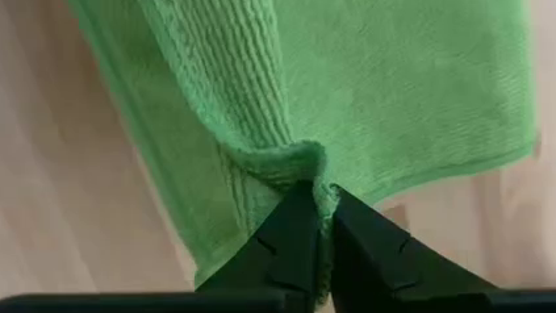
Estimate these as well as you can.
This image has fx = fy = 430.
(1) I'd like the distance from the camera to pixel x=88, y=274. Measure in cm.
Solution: 14.7 cm
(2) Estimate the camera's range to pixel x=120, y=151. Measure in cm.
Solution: 13.5 cm
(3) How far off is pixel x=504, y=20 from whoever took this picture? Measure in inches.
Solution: 5.6 in
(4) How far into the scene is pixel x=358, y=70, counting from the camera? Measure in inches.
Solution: 5.5 in
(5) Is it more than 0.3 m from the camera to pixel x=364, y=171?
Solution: no
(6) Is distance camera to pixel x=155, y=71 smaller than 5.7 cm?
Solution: no
